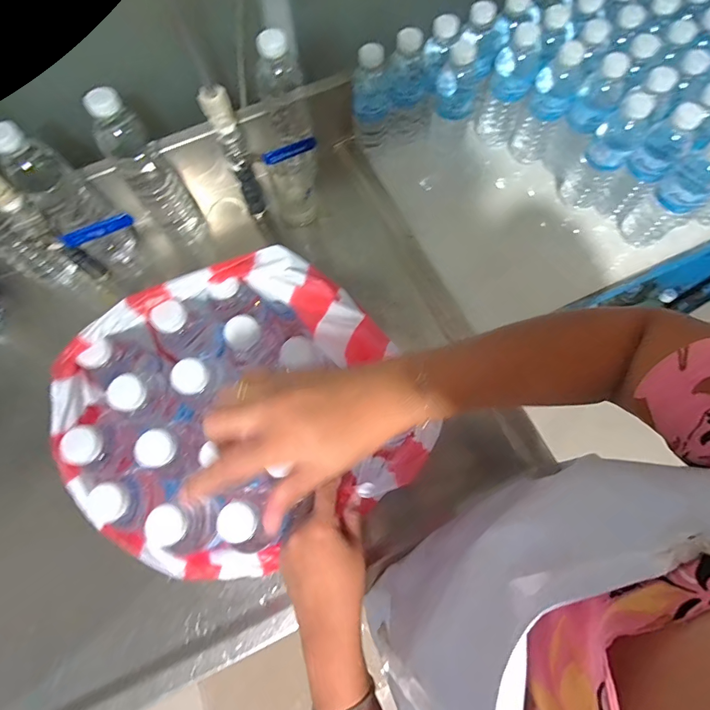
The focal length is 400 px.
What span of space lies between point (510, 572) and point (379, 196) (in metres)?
0.54

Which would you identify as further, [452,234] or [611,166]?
[452,234]

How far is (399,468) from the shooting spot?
0.40 metres

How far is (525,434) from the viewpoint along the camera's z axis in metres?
0.50

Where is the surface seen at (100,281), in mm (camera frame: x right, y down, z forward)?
(-376, -108, 597)

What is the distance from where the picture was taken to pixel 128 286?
2.103 ft

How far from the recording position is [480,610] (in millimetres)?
251

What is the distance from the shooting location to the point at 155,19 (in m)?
0.51

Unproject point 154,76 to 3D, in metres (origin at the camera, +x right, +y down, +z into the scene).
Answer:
(-0.274, -0.380, 0.551)

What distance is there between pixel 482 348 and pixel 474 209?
1.465ft

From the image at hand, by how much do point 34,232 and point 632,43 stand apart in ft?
2.57

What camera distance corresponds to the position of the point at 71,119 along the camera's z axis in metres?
0.56

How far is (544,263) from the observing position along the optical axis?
0.64 meters

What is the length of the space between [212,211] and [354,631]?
2.051ft

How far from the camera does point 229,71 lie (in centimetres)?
54.8

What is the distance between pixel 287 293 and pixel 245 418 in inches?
6.41

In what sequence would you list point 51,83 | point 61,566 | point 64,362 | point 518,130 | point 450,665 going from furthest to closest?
point 61,566, point 518,130, point 51,83, point 64,362, point 450,665

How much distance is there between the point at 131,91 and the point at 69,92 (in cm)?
7.7

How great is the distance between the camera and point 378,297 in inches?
22.42

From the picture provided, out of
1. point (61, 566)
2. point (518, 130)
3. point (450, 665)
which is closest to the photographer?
point (450, 665)

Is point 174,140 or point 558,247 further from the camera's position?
point 558,247

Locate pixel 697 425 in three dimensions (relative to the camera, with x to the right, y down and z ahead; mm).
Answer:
(207, 43, 245)

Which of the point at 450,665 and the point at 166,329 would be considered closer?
the point at 450,665
